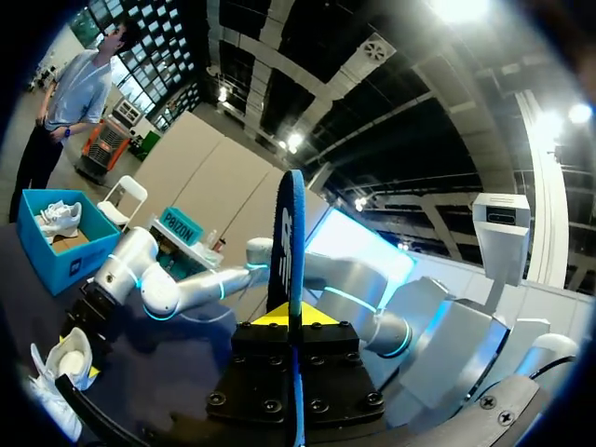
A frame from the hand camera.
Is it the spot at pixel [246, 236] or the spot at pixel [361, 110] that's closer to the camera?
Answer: spot at pixel [246, 236]
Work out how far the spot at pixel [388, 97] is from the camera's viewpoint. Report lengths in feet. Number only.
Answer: 10.5
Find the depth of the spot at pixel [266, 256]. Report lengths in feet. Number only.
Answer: 2.1
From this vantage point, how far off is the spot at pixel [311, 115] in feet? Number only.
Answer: 16.2
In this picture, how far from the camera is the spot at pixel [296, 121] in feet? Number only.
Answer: 18.3
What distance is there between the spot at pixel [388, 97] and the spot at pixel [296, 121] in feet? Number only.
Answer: 10.3
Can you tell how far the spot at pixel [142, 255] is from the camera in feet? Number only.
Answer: 1.1
